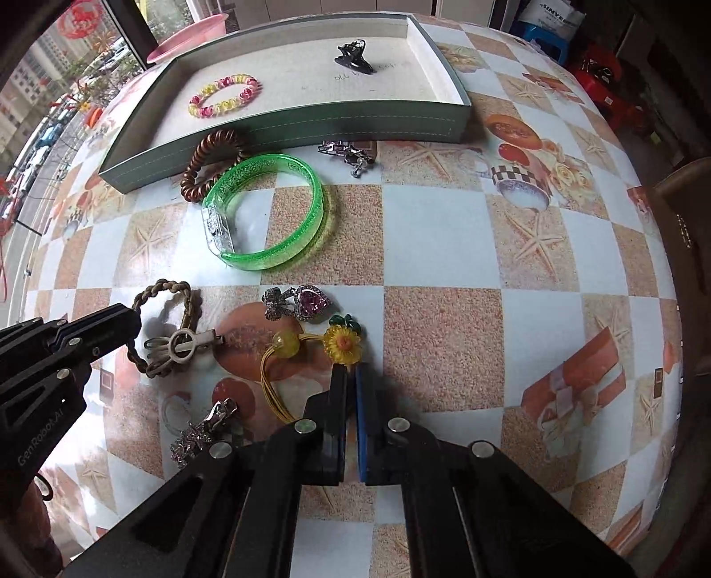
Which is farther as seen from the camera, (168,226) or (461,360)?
(168,226)

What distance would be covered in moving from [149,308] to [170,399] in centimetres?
6.0

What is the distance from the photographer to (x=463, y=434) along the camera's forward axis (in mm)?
119

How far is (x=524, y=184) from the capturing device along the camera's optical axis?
0.149 metres

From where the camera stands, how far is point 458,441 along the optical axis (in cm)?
11.9

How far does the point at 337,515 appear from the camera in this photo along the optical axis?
0.369ft

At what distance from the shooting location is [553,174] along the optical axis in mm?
150

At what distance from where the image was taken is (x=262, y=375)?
5.14 inches

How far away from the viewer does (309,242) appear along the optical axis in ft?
0.467

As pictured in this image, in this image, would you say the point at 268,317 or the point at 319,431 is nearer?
the point at 319,431

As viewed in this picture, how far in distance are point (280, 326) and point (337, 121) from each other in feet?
0.418

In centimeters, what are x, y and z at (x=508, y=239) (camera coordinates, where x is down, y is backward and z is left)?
(-3.8, -14.1, -9.6)

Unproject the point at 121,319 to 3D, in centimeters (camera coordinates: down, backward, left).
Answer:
(0.9, -11.1, 12.4)

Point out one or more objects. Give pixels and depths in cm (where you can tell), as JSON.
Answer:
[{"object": "silver charm", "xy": [349, 153], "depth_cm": 15.1}, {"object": "pink-yellow bead bracelet", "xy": [223, 95]}, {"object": "black clip", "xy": [353, 55]}, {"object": "braided rope bracelet", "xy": [162, 285]}, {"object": "pink basin", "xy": [189, 31]}, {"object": "sparkly clip", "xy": [200, 434], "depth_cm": 11.8}]

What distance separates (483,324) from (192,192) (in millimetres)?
195

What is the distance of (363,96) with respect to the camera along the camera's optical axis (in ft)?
0.553

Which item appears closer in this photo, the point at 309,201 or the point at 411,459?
the point at 411,459

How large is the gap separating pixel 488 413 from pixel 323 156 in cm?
18.2
